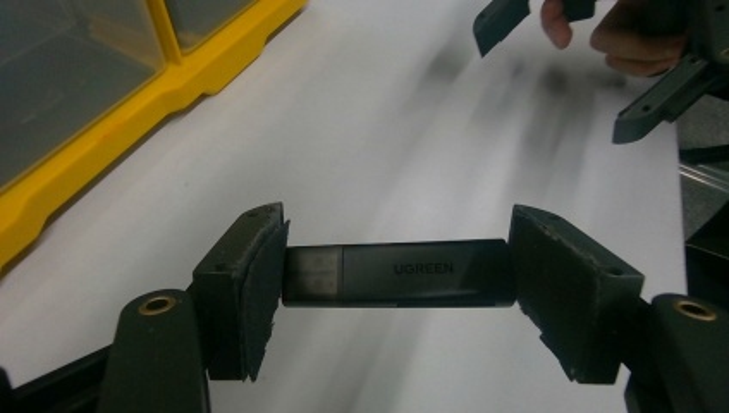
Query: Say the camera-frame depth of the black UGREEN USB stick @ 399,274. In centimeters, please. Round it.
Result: 9 cm
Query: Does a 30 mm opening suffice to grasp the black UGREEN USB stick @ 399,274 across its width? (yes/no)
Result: yes
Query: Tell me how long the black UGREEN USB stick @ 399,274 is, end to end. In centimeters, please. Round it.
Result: 5 cm
